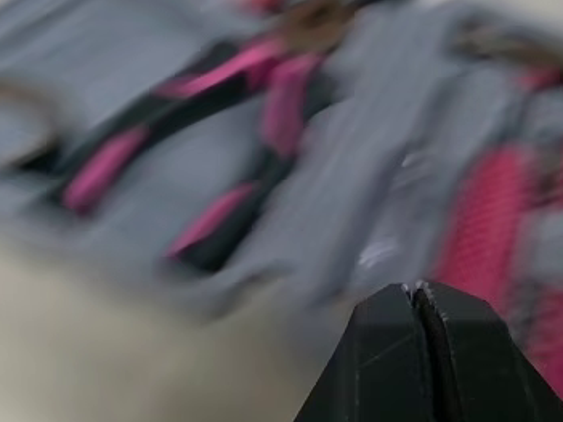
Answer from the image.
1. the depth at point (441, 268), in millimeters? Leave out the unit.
183
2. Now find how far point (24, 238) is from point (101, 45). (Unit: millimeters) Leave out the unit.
85
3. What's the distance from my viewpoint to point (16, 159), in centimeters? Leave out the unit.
19.4
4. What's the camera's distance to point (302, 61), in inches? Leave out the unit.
9.4
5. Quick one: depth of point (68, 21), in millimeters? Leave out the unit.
239
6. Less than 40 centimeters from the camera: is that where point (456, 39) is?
Yes.
